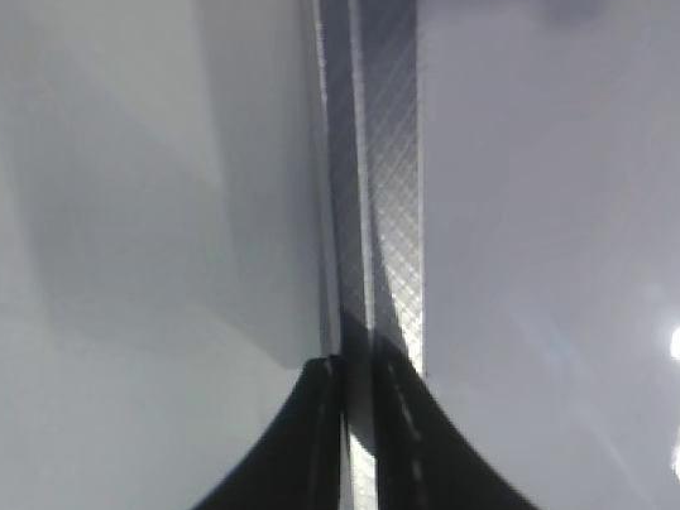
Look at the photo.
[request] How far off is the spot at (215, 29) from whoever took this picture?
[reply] 9.2 centimetres
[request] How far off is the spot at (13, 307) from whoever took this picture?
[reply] 10.7 centimetres
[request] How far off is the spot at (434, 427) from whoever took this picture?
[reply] 9.1 centimetres
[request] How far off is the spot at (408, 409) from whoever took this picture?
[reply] 9.5 centimetres
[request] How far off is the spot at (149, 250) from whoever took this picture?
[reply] 10.5 centimetres
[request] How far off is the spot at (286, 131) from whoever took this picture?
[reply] 10.0 centimetres
